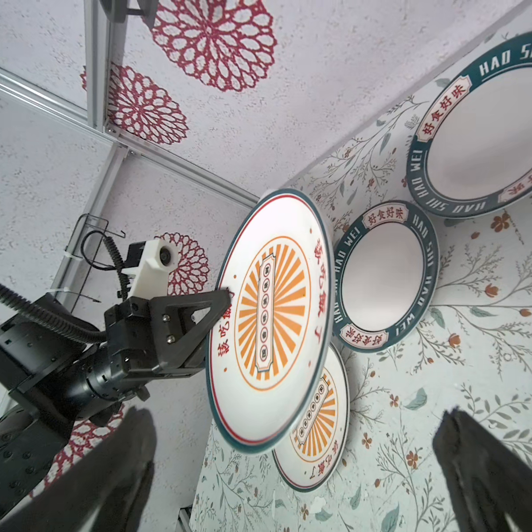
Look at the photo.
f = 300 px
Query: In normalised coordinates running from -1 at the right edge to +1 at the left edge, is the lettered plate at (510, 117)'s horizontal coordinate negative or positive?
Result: negative
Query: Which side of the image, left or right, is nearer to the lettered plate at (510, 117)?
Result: right
